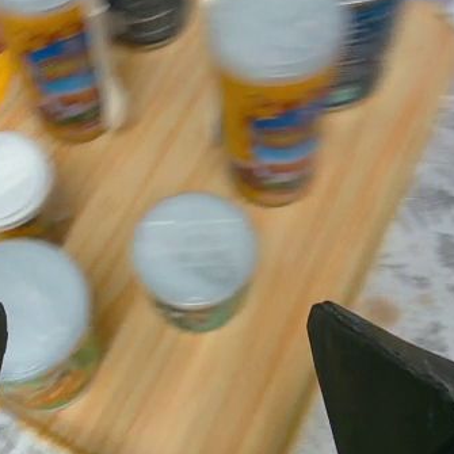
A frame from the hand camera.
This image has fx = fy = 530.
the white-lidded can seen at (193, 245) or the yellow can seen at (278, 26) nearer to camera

The yellow can.

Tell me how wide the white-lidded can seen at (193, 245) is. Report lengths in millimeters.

64 mm.

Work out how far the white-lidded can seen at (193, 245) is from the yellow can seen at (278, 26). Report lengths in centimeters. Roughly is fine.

12 cm.

